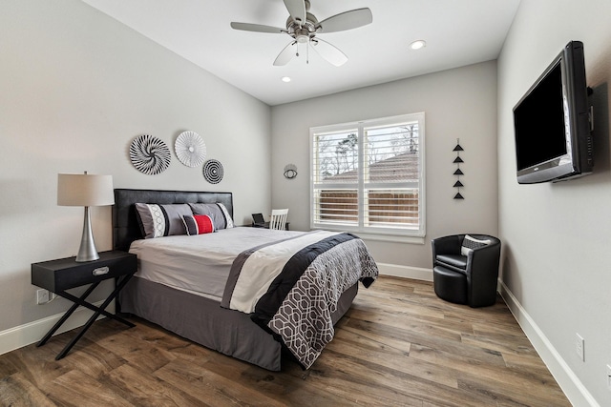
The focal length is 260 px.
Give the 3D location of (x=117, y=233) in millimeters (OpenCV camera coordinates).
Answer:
(-1859, 293, 2611)

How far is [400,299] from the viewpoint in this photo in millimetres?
3047

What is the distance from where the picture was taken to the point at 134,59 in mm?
2818

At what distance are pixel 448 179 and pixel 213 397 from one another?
3.54 m

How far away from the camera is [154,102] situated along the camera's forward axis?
3023 millimetres

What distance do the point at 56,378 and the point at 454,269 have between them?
3.55 m

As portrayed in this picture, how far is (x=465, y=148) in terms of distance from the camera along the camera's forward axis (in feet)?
11.5

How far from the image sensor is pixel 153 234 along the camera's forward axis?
2.66 meters

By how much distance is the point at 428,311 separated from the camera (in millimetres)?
2738

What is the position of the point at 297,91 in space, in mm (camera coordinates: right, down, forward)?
(-134, -1845, 4352)

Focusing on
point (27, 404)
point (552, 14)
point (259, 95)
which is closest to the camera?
point (27, 404)

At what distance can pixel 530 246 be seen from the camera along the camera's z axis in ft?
7.30

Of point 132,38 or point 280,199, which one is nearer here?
point 132,38

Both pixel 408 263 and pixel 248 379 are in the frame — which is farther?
pixel 408 263

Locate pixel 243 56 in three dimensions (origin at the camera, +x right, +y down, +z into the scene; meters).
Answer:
(-0.77, -1.83, 3.28)

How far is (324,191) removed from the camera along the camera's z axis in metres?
4.53

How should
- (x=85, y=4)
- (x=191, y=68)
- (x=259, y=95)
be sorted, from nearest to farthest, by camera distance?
(x=85, y=4) → (x=191, y=68) → (x=259, y=95)

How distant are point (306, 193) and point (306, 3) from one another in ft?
9.36

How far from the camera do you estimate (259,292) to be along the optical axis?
1782mm

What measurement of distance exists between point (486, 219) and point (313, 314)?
9.43ft

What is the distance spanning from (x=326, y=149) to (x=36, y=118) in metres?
3.47

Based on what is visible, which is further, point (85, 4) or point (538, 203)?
point (85, 4)

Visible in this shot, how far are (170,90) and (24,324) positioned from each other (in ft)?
8.72
